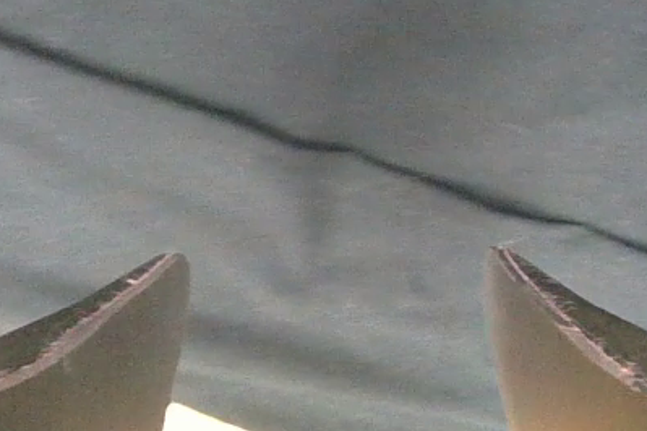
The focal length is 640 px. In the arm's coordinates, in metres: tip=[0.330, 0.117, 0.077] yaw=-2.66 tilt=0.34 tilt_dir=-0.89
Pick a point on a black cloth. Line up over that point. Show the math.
Black cloth: at (323, 41)
Going straight down, the gripper lands at: (350, 165)
Gap right in the picture ~ -0.007 m
Gap up in the picture ~ 0.039 m
Picture right, in the arm's axes = (cos(yaw), sin(yaw)) = (cos(-2.66), sin(-2.66)) = (-0.886, -0.463)
Picture up, in the arm's axes = (-sin(yaw), cos(yaw)) = (0.463, -0.886)
Move = gap right * picture right + gap up * picture up = -0.007 * (-0.886, -0.463) + 0.039 * (0.463, -0.886) = (0.024, -0.031) m
Target = tip + move = (0.330, 0.117) + (0.024, -0.031) = (0.354, 0.086) m
Length of the move = sqrt(0.024**2 + (-0.031)**2) = 0.039 m
Lined up already (within 0.02 m)? 0.039 >= 0.02, so no
